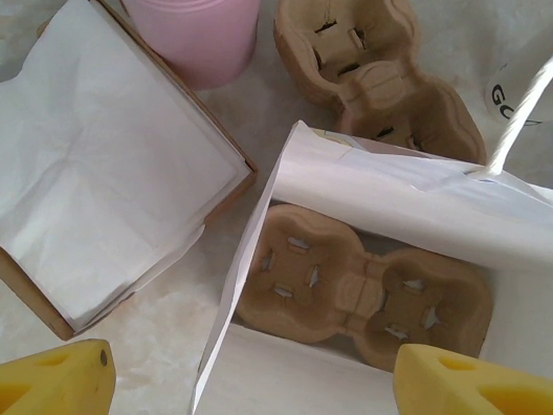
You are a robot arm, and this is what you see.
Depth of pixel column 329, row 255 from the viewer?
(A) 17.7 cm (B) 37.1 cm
B
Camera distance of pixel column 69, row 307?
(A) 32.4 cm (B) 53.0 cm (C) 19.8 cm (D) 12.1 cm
A
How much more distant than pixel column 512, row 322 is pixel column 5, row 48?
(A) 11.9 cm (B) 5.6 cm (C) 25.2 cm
B
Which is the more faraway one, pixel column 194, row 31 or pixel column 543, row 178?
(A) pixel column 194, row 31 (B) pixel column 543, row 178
B
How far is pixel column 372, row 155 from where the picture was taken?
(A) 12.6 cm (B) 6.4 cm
A
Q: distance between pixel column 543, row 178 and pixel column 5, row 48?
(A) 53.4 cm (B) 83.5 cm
A
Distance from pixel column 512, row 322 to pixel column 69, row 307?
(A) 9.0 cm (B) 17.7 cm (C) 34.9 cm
C
